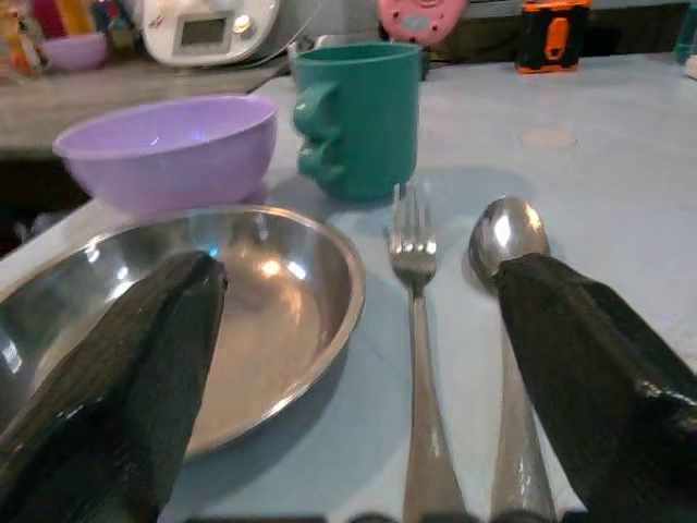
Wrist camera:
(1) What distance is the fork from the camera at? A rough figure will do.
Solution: Around 20 cm.
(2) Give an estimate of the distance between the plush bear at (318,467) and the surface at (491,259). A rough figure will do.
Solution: This photo doesn't show any plush bear.
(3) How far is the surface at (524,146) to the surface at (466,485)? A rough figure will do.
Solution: Just about 32 cm.
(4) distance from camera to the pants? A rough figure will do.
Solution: I'd need a view that shows the pants, and this one doesn't.
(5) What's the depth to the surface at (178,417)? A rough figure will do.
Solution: Maybe 7 cm.
